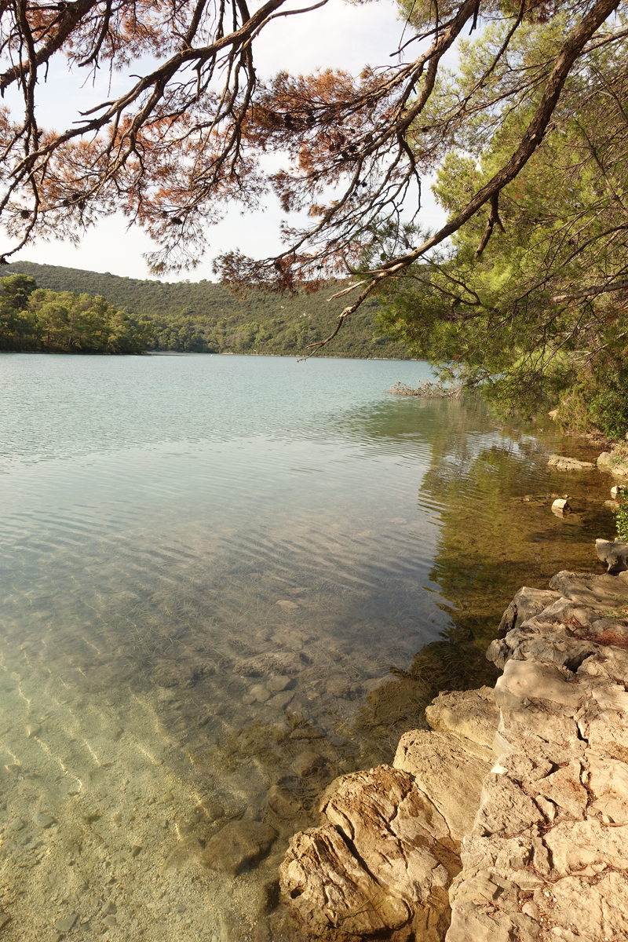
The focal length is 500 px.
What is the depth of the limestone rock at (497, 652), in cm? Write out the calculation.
Opposite edges: (504, 640), (493, 663)
Physical span ≈ 25.2 cm
Apparent span = sqrt((504 - 493)^2 + (663 - 640)^2) = 25 px
Depth = focal length * physical span / apparent span = 500 * 25.2 / 25 = 504.0 cm
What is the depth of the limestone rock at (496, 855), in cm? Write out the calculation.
Opposite edges: (460, 854), (532, 852)
Physical span ≈ 34.9 cm
Apparent span = sqrt((532 - 460)^2 + (854 - 852)^2) = 72 px
Depth = focal length * physical span / apparent span = 500 * 34.9 / 72 = 242.4 cm
